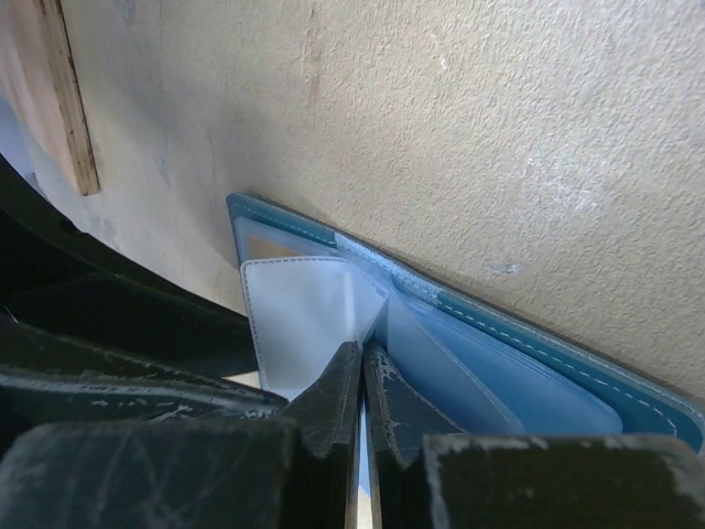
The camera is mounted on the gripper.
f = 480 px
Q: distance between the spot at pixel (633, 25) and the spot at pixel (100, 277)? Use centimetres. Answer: Somewhere around 14.6cm.
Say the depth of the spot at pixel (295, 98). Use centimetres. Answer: Its depth is about 13.9cm.
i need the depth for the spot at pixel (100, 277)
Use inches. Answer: Roughly 5.8in from the viewpoint.
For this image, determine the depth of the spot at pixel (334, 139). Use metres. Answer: About 0.132m.
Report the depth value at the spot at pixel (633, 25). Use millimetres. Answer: Roughly 71mm.
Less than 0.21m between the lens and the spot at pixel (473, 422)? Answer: yes
